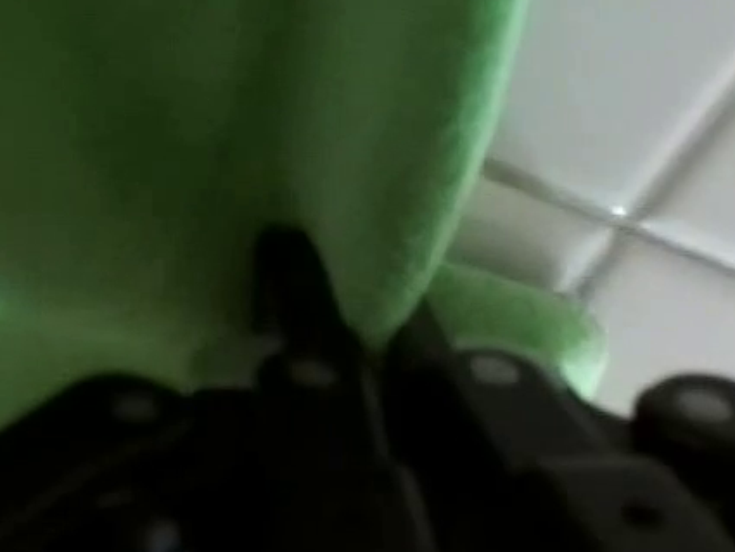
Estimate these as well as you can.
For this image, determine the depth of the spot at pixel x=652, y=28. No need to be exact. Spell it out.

Seventeen centimetres

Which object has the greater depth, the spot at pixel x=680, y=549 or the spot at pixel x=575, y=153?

The spot at pixel x=575, y=153

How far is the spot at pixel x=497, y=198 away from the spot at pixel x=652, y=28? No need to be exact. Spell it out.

Three centimetres

